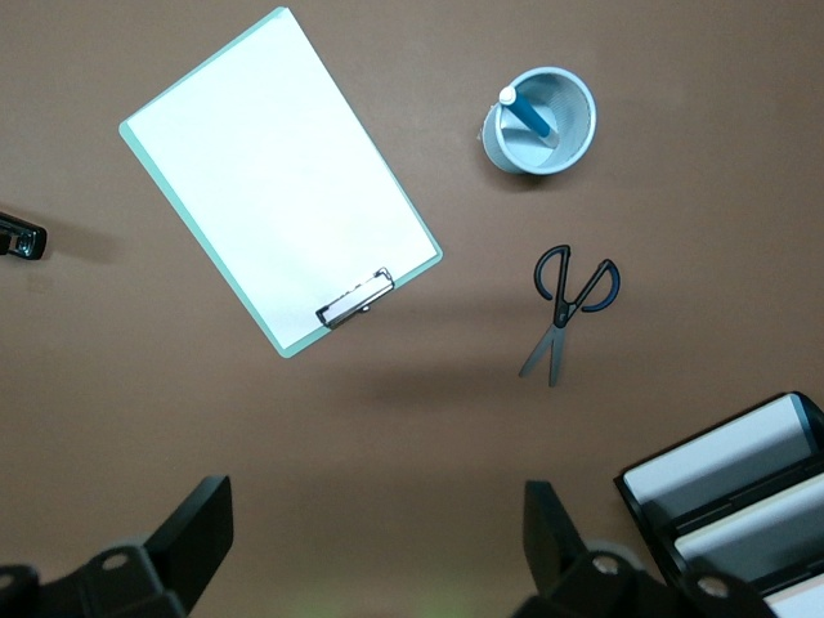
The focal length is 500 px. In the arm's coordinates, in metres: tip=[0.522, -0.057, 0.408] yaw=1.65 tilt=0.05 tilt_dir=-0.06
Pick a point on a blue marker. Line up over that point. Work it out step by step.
Blue marker: at (510, 99)
Spot straight below the gripper: (404, 303)
Offset right in the picture ≈ 0.093 m
Offset up in the picture ≈ 0.190 m
Picture right, in the arm's axes = (cos(yaw), sin(yaw)) = (cos(1.65), sin(1.65)) = (-0.079, 0.997)
Picture up, in the arm's axes = (-sin(yaw), cos(yaw)) = (-0.997, -0.079)
Move = offset right * picture right + offset up * picture up = 0.093 * (-0.079, 0.997) + 0.190 * (-0.997, -0.079) = (-0.197, 0.078) m
New position = tip + move = (0.522, -0.057) + (-0.197, 0.078) = (0.325, 0.021) m
Length of the move = sqrt((-0.197)^2 + 0.078^2) = 0.212 m
Lined up before the move (within 0.02 m)? 0.212 >= 0.02, so no
